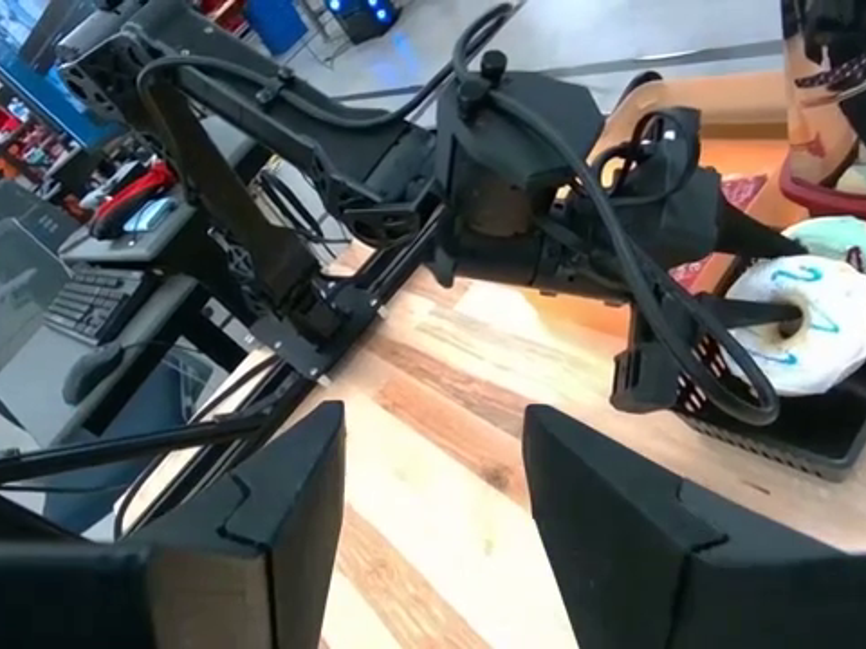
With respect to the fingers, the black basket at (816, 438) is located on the right.
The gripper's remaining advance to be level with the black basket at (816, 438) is 18.9 cm.
